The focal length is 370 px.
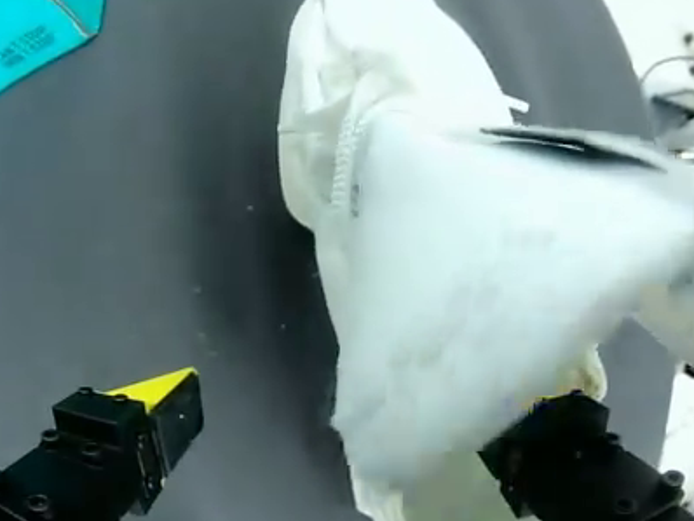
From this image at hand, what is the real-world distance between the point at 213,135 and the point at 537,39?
0.682 ft

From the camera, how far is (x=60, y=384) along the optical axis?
168mm

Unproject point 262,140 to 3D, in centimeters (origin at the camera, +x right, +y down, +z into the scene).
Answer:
(-4.2, -6.0, 17.4)

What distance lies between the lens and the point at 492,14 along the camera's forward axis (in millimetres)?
180

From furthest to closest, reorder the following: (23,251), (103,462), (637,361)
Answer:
(637,361)
(23,251)
(103,462)

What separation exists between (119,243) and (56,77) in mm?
130

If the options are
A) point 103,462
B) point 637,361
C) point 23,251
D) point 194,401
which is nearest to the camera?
point 103,462

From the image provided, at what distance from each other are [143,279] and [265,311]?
68mm

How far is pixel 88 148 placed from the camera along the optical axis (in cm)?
16.7

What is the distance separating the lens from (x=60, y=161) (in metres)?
0.166

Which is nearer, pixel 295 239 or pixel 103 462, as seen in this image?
pixel 103 462

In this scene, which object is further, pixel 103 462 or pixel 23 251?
pixel 23 251

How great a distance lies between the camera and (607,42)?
188mm

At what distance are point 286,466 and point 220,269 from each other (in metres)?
0.113

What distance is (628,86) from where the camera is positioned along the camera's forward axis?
189mm

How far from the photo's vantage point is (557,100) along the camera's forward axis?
0.603ft

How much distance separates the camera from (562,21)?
0.604 feet

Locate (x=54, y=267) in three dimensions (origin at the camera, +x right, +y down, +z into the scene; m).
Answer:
(-0.171, 0.007, 0.167)

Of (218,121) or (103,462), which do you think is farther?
(218,121)

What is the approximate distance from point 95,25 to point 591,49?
13.38 inches

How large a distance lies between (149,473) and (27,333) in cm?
18.0

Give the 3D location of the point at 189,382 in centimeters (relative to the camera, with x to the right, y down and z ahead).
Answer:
(-4.9, 3.9, 10.3)

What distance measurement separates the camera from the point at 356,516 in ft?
0.594
